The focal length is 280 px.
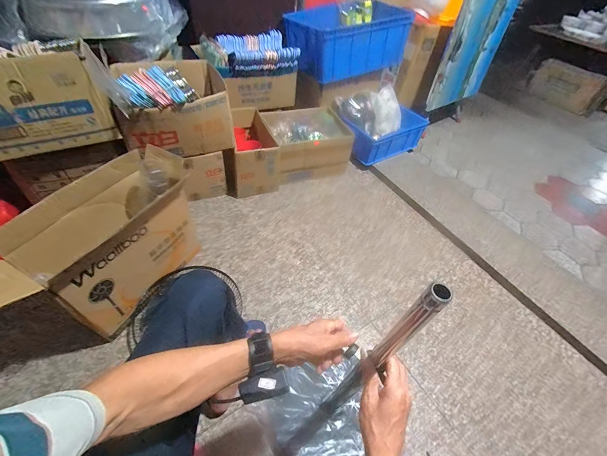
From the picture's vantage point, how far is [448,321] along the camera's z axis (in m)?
1.017

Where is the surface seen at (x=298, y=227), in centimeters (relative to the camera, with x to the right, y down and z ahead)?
(-2.2, -0.3, 123.8)

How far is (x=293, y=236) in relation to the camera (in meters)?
1.199

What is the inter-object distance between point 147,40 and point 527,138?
2.343 m

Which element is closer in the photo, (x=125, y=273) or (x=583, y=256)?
(x=125, y=273)

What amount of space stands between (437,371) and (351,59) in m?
1.440

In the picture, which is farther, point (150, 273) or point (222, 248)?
point (222, 248)

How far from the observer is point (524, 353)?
96.2cm

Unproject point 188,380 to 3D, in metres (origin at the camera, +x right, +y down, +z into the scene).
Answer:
(-0.154, 0.204, 0.368)

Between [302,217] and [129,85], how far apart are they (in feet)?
2.658

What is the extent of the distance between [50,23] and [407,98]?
1.721 meters

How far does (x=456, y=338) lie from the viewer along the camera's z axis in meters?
0.977

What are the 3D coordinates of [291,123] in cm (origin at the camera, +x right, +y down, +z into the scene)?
(-5.7, -50.6, 133.5)

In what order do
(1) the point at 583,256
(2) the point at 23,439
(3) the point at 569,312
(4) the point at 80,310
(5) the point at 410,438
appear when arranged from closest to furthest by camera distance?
(2) the point at 23,439 < (4) the point at 80,310 < (5) the point at 410,438 < (3) the point at 569,312 < (1) the point at 583,256

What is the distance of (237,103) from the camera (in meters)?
1.327

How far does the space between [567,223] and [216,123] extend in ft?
5.745

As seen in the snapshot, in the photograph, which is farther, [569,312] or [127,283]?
[569,312]

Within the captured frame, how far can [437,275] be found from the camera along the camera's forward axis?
1139 mm

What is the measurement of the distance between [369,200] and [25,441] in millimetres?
1335

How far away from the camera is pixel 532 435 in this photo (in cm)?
80.5

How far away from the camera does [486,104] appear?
2157mm

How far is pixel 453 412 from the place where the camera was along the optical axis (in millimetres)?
829

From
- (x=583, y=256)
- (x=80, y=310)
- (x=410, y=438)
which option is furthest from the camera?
(x=583, y=256)
